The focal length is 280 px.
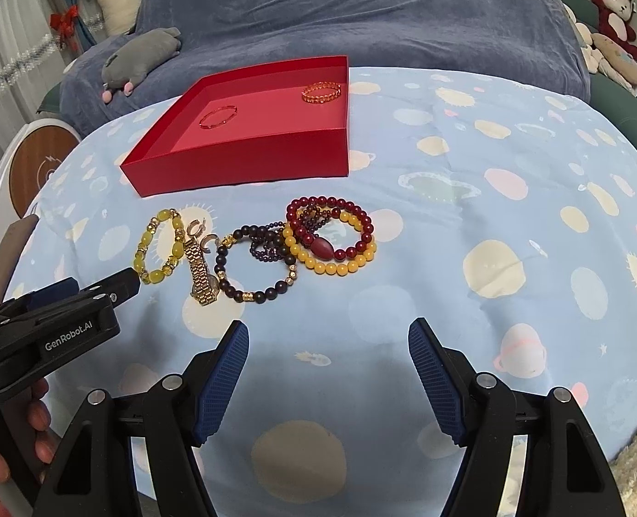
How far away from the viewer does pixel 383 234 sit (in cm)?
20.6

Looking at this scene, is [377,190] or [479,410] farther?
[377,190]

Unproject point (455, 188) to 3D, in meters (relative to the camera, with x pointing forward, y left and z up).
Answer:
(0.224, -0.120, 0.062)

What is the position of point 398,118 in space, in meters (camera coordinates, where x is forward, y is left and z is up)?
(0.305, -0.096, 0.170)

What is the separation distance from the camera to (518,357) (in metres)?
0.130

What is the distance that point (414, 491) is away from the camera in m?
0.108

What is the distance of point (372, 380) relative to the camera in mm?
150

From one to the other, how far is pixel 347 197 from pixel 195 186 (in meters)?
0.157

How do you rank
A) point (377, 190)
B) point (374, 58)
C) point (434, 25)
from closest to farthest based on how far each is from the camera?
point (377, 190)
point (374, 58)
point (434, 25)

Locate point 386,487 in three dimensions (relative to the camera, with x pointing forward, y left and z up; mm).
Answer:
(112, -35, -123)

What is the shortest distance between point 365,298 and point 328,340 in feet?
0.119

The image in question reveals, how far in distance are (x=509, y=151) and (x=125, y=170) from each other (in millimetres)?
425

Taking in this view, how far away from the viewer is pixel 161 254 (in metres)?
0.228

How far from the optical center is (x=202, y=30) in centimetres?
97.3

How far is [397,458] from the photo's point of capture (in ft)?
0.399

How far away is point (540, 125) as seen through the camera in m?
0.283

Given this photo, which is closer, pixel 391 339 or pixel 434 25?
pixel 391 339

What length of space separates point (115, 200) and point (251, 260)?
23.7 cm

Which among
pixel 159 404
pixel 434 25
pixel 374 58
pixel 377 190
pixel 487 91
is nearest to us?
pixel 159 404

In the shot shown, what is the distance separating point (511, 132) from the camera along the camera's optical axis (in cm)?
27.3

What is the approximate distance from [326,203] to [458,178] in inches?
4.94

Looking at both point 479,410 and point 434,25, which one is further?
point 434,25

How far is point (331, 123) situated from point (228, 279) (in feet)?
0.716
